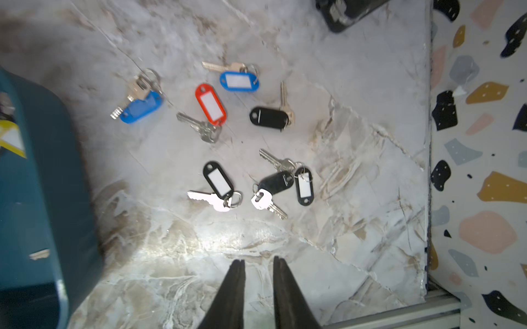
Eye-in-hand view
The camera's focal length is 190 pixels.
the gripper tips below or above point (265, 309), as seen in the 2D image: above
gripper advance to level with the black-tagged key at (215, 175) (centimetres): 13.2
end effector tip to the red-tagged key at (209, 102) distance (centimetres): 18.0
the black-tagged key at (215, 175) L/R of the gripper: left
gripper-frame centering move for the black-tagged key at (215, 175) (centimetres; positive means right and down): (-5.6, 2.4)
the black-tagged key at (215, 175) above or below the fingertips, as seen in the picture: above
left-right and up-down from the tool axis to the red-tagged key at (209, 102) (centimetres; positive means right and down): (-6.1, -5.1)
